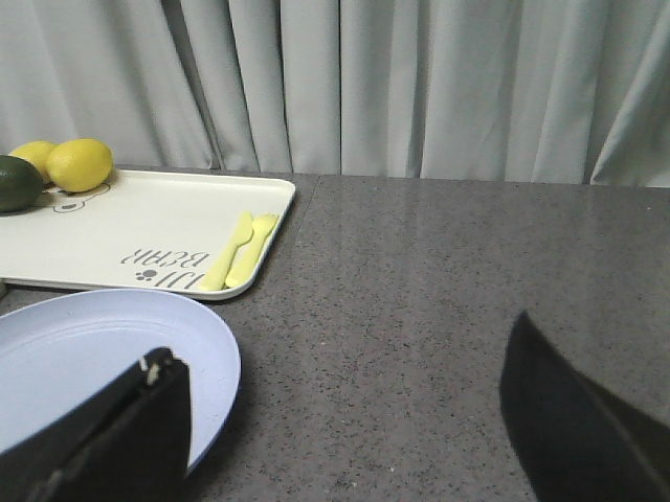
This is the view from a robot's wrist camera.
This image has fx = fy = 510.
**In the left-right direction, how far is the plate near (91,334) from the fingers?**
Left 19.9 cm.

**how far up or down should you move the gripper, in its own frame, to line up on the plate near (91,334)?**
Down 14.8 cm.

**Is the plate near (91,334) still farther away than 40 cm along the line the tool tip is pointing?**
No.

